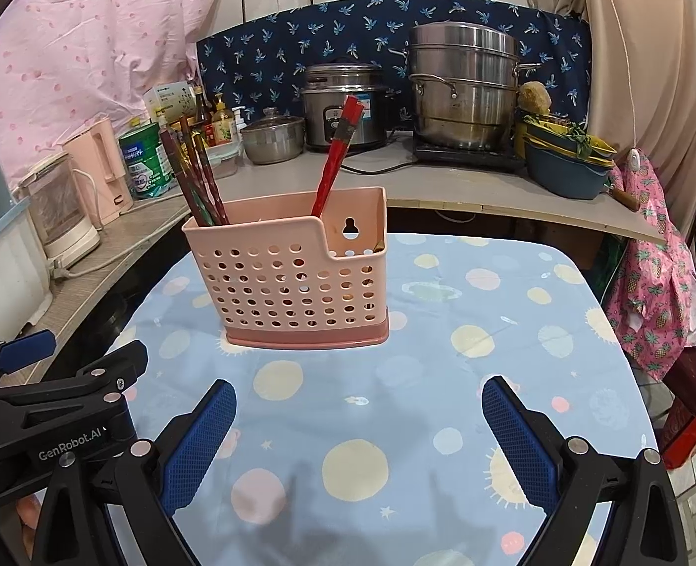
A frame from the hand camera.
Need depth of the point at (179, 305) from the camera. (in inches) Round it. 16 in.
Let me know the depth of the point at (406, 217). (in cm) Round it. Depth: 56 cm.
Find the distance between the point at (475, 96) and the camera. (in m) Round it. The point at (475, 96) sits about 0.55 m away.
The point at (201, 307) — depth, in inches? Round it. The camera is 15 in from the point at (201, 307).
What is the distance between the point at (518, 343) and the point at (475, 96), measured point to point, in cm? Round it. That's roughly 56 cm.
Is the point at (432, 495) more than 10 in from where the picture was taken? Nope.
